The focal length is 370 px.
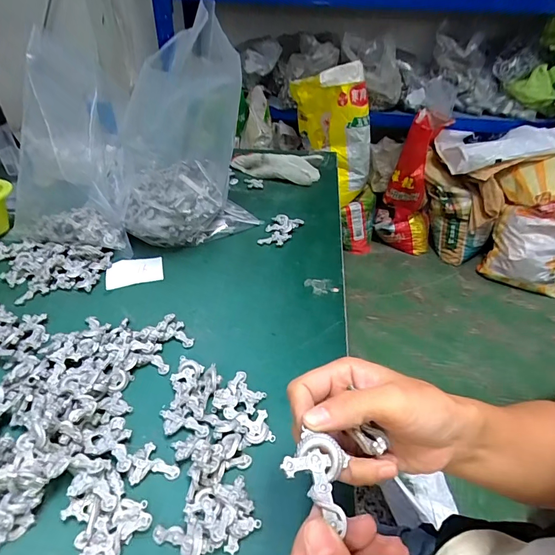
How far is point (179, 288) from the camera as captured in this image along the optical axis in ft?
1.62

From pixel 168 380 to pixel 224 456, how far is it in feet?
0.36

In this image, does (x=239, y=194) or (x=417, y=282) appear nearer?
(x=239, y=194)

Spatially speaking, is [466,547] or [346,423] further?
[466,547]

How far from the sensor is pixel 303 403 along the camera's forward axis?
211 millimetres

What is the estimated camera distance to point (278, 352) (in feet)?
1.35

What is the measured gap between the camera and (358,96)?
1.63 m

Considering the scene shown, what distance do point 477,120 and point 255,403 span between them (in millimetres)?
1949

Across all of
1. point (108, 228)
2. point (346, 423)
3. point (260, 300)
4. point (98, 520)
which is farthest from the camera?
point (108, 228)

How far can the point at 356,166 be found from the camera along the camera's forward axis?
1691 mm

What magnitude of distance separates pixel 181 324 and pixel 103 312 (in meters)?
0.10

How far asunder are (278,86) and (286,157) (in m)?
1.60

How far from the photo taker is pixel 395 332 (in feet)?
4.62

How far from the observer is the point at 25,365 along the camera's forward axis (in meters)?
0.38

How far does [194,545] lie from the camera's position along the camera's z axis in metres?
0.26

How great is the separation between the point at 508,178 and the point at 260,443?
5.478 feet

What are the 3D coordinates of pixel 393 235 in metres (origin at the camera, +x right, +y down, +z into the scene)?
(0.576, -0.208, 1.852)

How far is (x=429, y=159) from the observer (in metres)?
1.74

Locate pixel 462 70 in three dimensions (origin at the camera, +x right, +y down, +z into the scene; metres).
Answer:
(0.838, -0.938, 1.689)

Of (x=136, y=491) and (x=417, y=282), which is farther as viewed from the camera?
(x=417, y=282)

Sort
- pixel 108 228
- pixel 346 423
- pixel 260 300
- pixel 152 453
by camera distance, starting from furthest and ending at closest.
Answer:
pixel 108 228 > pixel 260 300 > pixel 152 453 > pixel 346 423

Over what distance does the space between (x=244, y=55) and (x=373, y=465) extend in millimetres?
2141

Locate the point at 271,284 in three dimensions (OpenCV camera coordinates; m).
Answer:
(-0.009, 0.009, 0.505)
